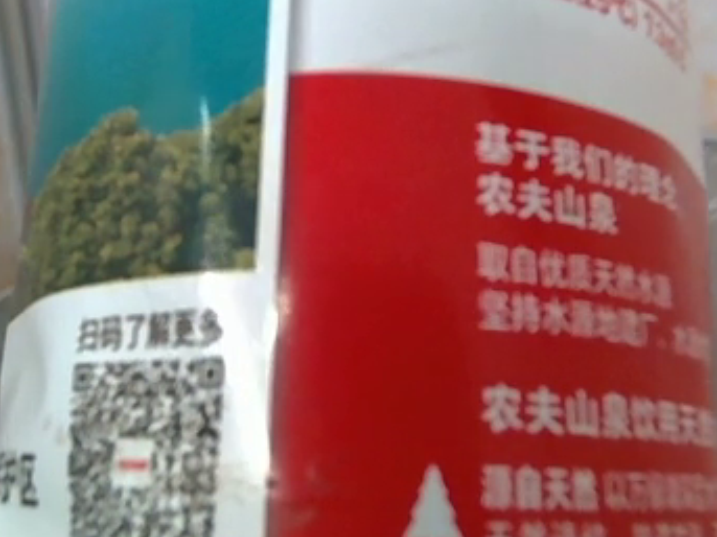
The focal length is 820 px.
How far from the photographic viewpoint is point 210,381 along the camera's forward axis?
2.03 inches

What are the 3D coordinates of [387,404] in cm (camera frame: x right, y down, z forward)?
(0.2, 0.8, 5.0)

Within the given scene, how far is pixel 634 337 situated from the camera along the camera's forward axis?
0.192 ft

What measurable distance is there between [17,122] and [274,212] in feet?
2.478

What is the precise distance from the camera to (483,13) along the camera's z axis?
57mm

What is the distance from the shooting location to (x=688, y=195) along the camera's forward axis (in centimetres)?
6.8

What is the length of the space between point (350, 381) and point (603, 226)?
2.2 cm

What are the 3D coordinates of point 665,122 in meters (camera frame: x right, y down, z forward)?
(0.025, -0.012, 0.066)

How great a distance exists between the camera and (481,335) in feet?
0.172

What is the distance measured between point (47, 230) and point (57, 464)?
0.018 metres

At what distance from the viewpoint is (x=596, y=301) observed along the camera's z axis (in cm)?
5.7

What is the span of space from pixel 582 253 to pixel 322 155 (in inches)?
0.76

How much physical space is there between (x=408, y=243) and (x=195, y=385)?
0.054 ft

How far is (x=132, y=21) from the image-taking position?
0.198 feet

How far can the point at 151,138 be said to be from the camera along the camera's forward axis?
5.7cm

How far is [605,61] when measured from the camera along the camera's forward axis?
2.45 inches

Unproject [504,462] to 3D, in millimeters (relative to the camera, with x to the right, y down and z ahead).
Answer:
(9, 12, 51)
